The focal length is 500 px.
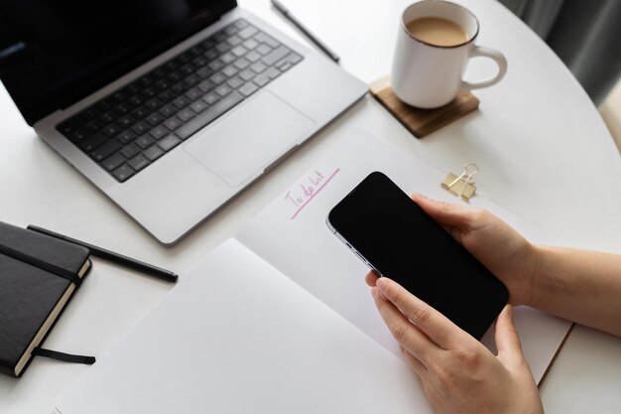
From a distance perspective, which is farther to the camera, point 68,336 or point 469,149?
point 469,149

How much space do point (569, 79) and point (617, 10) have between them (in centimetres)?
46

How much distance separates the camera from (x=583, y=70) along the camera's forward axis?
1185 millimetres

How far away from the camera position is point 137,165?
0.61 m

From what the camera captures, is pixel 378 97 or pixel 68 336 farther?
pixel 378 97

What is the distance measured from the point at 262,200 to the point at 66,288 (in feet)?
0.77

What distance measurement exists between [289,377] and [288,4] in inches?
24.5

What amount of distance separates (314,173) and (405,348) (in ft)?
0.79

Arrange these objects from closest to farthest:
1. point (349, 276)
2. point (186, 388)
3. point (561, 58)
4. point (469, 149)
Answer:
1. point (186, 388)
2. point (349, 276)
3. point (469, 149)
4. point (561, 58)

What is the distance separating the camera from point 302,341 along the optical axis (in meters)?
0.49

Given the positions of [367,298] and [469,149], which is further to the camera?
[469,149]

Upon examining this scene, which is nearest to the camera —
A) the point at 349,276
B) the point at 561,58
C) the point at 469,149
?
the point at 349,276

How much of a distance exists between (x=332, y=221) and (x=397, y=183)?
5.6 inches

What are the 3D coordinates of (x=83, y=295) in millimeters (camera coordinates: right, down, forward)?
(-241, 94, 529)

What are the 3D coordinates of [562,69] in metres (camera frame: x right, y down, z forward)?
(0.39, -0.21, 0.76)

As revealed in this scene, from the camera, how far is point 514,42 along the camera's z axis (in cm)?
80

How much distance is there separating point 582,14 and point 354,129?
82cm

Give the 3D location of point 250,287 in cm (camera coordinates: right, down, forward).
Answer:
(-6, 9, 53)

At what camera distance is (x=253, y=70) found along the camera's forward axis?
720 mm

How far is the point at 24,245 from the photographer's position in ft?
1.71

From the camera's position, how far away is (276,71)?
0.72 metres

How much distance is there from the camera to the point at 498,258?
527mm

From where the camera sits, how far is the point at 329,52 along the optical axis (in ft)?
2.49
